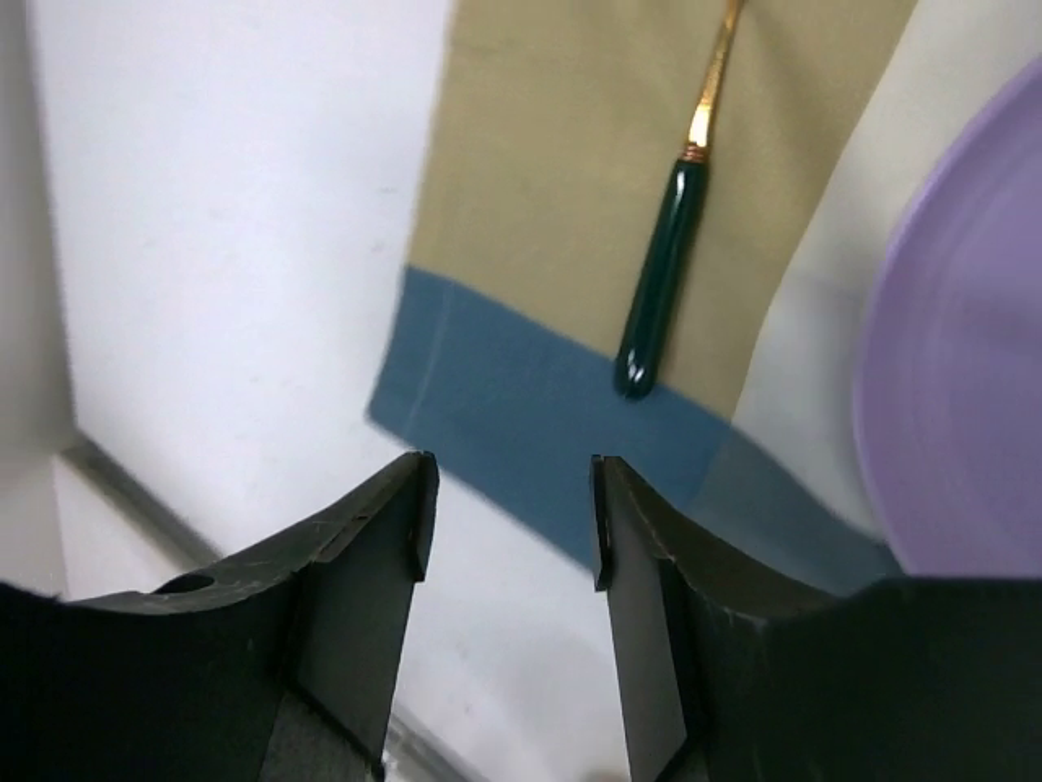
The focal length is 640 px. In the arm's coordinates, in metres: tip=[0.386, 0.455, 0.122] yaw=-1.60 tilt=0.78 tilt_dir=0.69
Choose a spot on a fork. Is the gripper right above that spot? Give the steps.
Fork: at (660, 294)
Where the gripper would land: (660, 376)
Offset right in the image ~ 0.000 m
Offset up in the image ~ 0.028 m
Image right, in the arm's axes = (cos(yaw), sin(yaw)) = (cos(-1.60), sin(-1.60)) = (-0.029, -1.000)
Image up, in the arm's axes = (-sin(yaw), cos(yaw)) = (1.000, -0.029)
Move = offset right * image right + offset up * image up = 0.000 * (-0.029, -1.000) + 0.028 * (1.000, -0.029) = (0.028, -0.001) m
Target = tip + move = (0.386, 0.455) + (0.028, -0.001) = (0.414, 0.454) m
Length of the move = sqrt(0.028**2 + (-0.001)**2) = 0.028 m
Lined up (within 0.02 m)? 0.028 >= 0.02, so no
